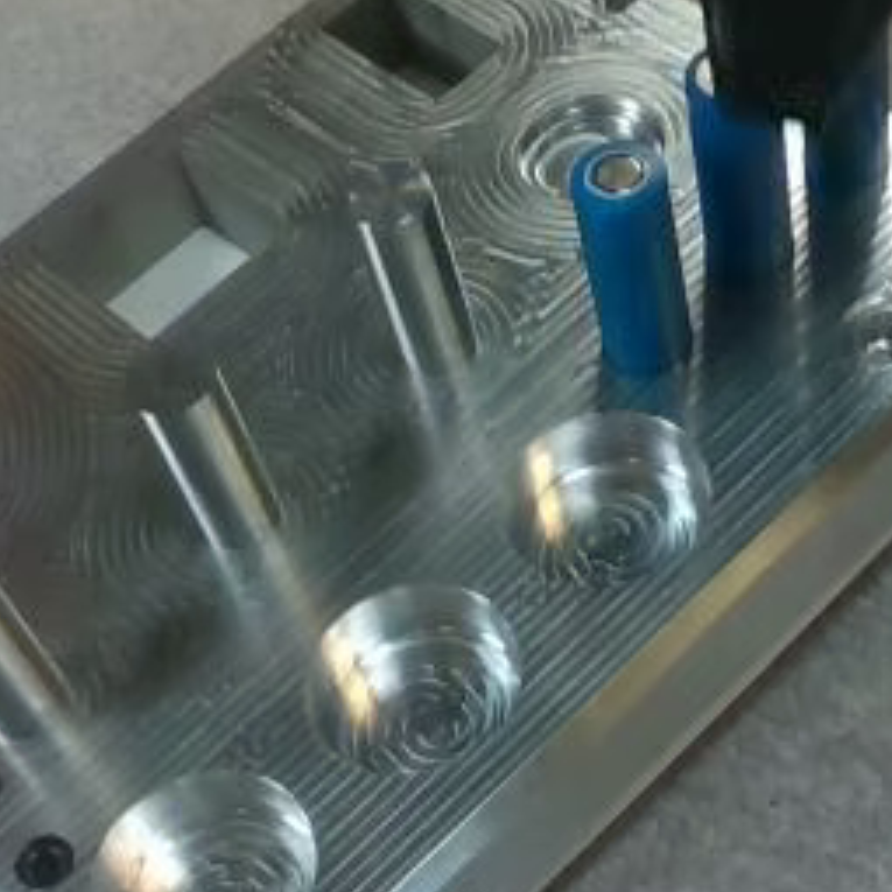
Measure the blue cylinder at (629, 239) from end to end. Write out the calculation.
Real size ~ 4.5 cm
Edges: (610, 144), (656, 374)
Size in pixels = sqrt((656 - 610)**2 + (374 - 144)**2) = 235 px
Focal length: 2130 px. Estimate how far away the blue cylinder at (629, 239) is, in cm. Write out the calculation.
Depth = focal length * real size / size in pixels = 2130 * 4.5 / 235 = 40.8 cm
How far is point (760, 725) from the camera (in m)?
0.426
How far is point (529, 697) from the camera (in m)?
0.374
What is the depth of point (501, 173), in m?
0.438
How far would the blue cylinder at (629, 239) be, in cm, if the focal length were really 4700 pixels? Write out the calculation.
Depth = focal length * real size / size in pixels = 4700 * 4.5 / 235 = 90.0 cm
